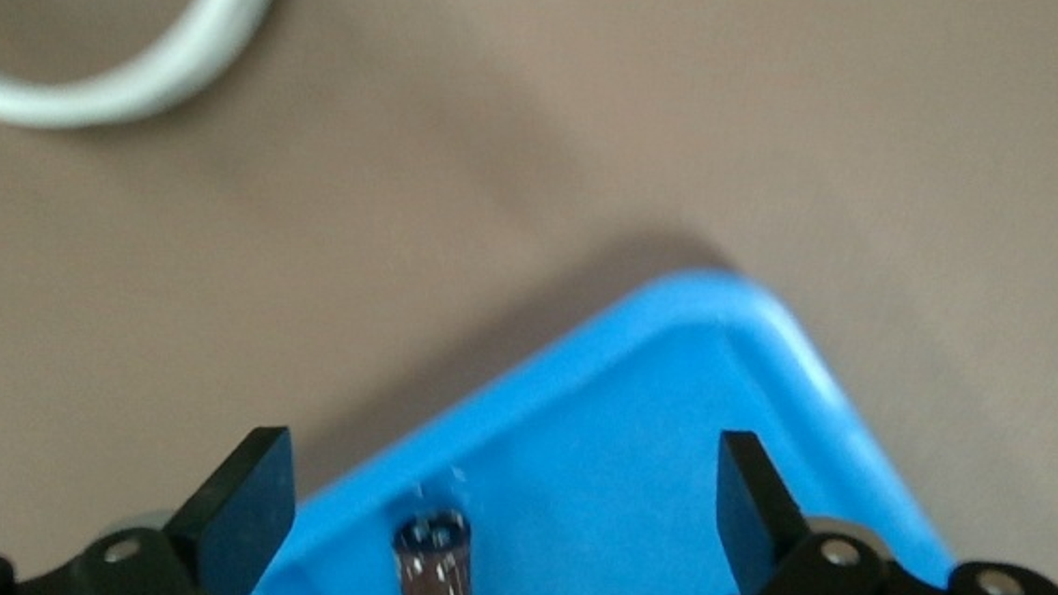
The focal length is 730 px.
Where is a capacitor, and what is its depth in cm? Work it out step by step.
Pixel: (430, 569)
Edge pixels: (400, 574), (469, 572)
Size in pixels = √((469 − 400)² + (574 − 572)²) = 69 px
Real size ≈ 2.5 cm
Distance from the camera = focal length × real size / size in pixels = 730 × 2.5 / 69 = 26.4 cm
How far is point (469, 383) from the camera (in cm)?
27.4
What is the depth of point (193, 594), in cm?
8.8
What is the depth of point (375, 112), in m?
0.262
